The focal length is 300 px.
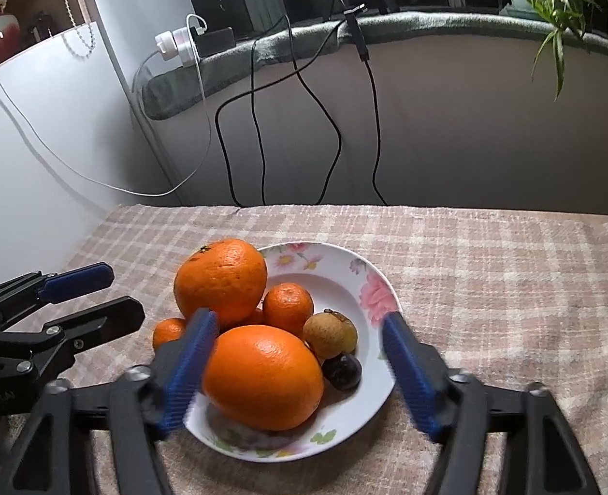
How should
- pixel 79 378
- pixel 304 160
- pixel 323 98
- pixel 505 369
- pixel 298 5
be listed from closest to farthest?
pixel 505 369
pixel 79 378
pixel 323 98
pixel 304 160
pixel 298 5

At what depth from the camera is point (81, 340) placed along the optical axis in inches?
4.06

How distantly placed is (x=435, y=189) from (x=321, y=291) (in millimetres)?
290

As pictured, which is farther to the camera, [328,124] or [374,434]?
[328,124]

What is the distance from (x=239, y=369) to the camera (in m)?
0.15

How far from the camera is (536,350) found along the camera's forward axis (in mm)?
159

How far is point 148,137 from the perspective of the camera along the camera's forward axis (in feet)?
1.87

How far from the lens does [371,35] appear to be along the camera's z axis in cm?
29.6

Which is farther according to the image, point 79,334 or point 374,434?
point 374,434

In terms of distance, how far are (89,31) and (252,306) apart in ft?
2.12

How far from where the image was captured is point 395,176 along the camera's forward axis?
0.44 m

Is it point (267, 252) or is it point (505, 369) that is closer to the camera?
point (505, 369)

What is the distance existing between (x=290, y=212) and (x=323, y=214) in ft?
0.14

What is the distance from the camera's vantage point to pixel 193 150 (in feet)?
1.80

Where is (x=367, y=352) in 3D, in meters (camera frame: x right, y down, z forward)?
(0.042, 0.071, 0.188)

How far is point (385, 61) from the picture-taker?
1.051ft

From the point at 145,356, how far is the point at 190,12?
83.7 centimetres

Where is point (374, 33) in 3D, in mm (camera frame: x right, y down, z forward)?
(90, -265, 293)

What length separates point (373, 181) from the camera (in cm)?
45.6

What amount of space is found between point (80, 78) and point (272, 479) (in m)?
0.68

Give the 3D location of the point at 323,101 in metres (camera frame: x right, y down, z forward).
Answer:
(0.029, -0.210, 0.393)

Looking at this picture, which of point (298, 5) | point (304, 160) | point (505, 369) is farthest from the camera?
point (298, 5)

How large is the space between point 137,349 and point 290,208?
0.24m
